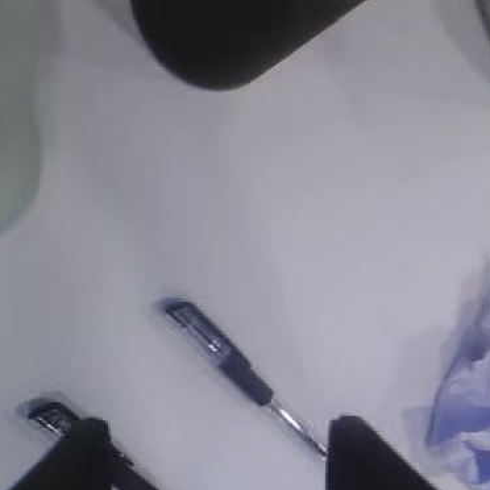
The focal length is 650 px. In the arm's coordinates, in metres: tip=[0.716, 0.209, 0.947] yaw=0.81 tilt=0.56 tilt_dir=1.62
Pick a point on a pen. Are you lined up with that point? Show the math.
Pen: pixel (48, 414)
Spot straight below the gripper: (58, 375)
Gap right in the picture ≈ -0.005 m
Gap up in the picture ≈ -0.015 m
Picture right, in the arm's axes = (cos(yaw), sin(yaw)) = (cos(0.81), sin(0.81)) = (0.689, 0.724)
Picture up, in the arm's axes = (-sin(yaw), cos(yaw)) = (-0.724, 0.689)
Move = gap right × picture right + gap up × picture up = -0.005 × (0.689, 0.724) + (-0.015) × (-0.724, 0.689) = (0.007, -0.014) m
Target = tip + move = (0.716, 0.209) + (0.007, -0.014) = (0.723, 0.195) m
Length of the move = √(0.007² + (-0.014)²) = 0.016 m
Lined up (within 0.02 m)? 0.016 < 0.02, so yes
